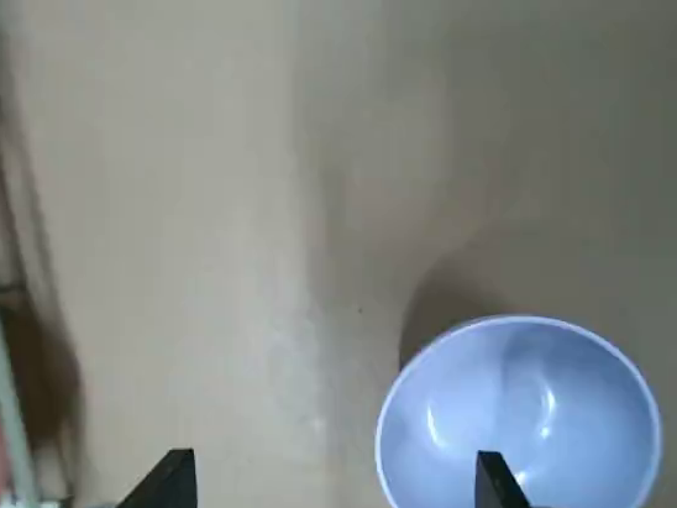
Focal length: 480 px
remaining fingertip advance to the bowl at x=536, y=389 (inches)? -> 4.4 inches
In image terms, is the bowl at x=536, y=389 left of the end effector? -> no
